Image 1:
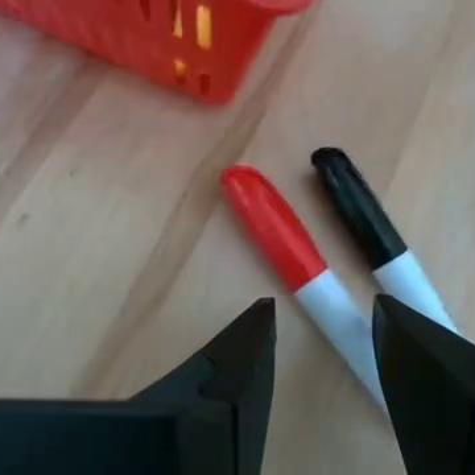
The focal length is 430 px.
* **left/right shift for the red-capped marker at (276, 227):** 0.011 m left.
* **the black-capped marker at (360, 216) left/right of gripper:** Right.
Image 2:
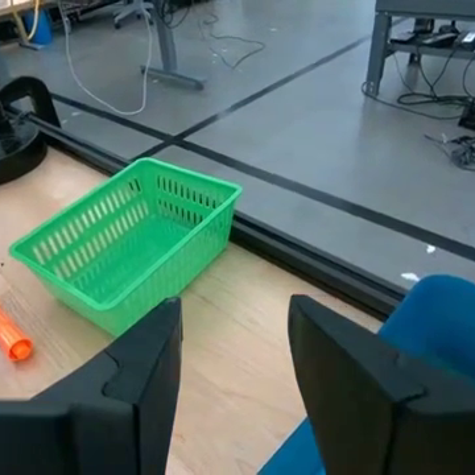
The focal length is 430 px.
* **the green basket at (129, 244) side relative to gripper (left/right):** Left.
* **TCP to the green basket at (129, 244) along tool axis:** 0.265 m.
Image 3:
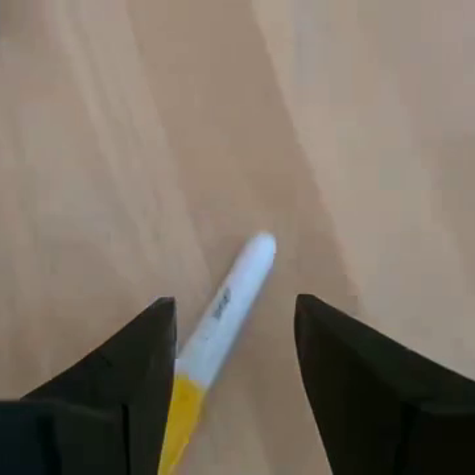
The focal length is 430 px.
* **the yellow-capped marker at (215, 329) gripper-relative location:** 0.003 m left, 0.017 m down and 0.018 m forward.
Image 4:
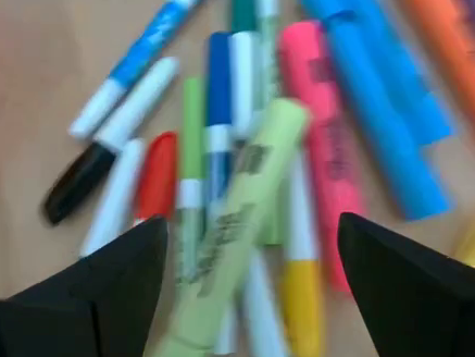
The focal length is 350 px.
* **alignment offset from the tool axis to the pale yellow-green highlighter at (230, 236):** 0.005 m left and 0.012 m down.
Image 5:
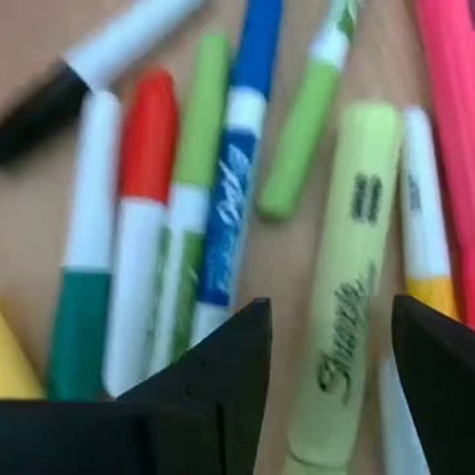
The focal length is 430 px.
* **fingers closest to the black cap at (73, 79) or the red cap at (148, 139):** The red cap.
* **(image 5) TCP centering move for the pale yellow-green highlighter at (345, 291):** 0.005 m right and 0.004 m up.
